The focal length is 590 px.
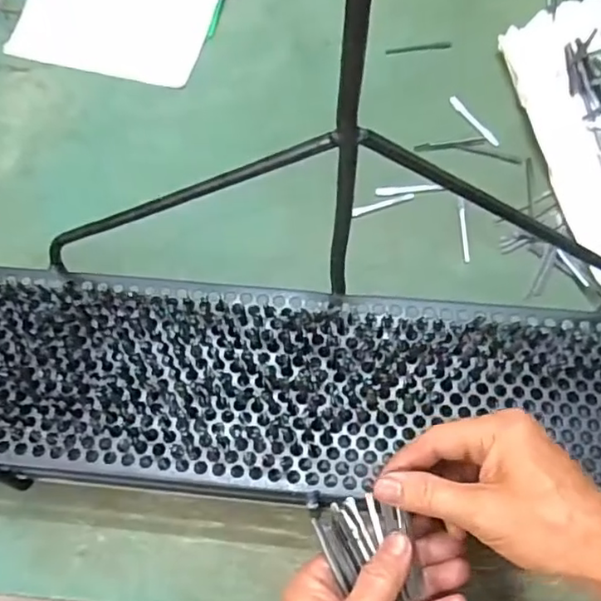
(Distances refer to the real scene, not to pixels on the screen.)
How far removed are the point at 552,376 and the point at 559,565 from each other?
154 millimetres

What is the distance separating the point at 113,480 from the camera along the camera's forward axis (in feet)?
1.208

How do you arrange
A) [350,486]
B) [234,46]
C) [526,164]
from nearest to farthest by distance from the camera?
[350,486] → [526,164] → [234,46]

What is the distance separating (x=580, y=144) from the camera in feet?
1.823

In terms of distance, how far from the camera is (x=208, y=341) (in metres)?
0.406

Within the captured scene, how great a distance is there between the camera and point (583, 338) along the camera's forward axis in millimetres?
400

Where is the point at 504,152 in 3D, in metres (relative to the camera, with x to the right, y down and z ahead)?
(0.191, -0.138, 0.569)

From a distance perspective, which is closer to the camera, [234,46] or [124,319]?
[124,319]

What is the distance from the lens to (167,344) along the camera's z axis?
40.5 centimetres

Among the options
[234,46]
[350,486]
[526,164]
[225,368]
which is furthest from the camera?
[234,46]

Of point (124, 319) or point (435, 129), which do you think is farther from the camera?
point (435, 129)

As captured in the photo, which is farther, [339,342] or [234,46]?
[234,46]

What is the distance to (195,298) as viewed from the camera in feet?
1.381

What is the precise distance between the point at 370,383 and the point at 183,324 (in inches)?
5.33

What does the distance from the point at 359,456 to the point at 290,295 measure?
0.124 m

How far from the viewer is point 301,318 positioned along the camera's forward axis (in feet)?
1.359

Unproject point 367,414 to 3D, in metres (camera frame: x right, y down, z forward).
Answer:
(0.043, 0.075, 0.381)

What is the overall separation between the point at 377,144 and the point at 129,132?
37.5 centimetres

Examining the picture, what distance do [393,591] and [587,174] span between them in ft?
1.348

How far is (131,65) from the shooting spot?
0.623 m

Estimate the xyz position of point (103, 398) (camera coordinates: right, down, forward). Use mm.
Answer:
(-130, 65, 385)

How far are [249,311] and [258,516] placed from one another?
14.8 centimetres

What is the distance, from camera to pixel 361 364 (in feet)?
1.299
